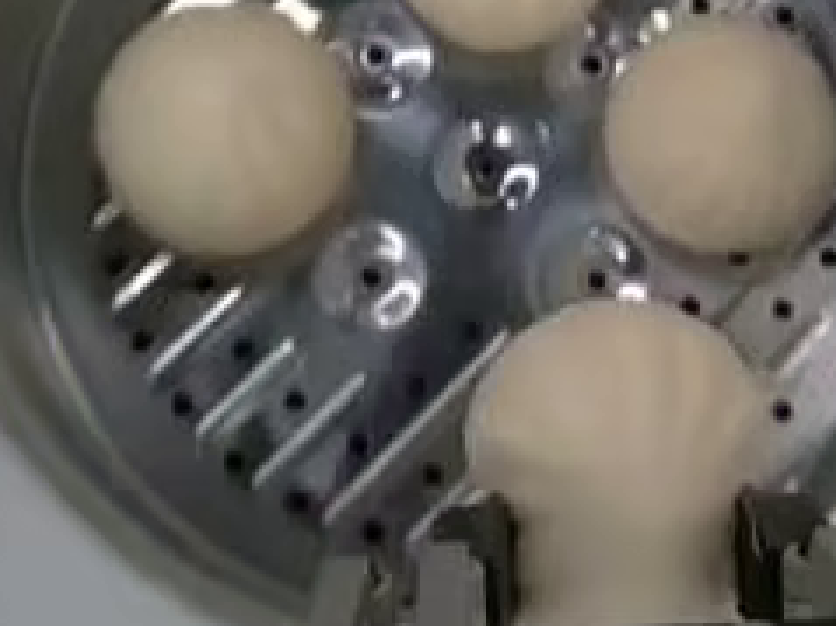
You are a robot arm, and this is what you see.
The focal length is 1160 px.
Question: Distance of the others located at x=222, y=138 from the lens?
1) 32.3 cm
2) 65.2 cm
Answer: 1

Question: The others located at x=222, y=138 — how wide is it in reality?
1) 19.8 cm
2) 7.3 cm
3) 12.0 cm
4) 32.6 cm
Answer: 2

